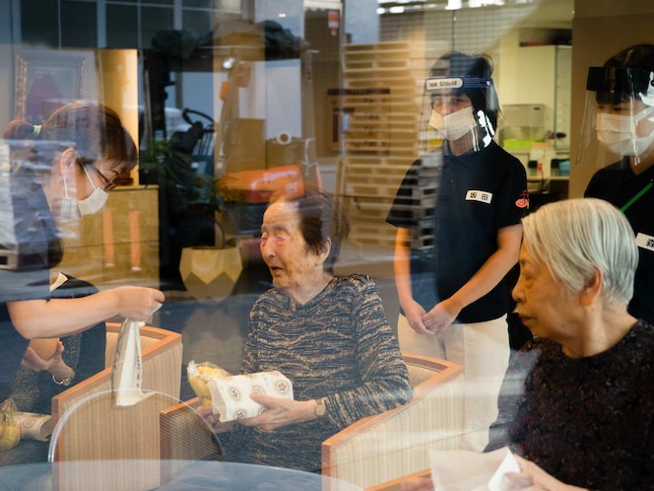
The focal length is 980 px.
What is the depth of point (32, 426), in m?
2.602
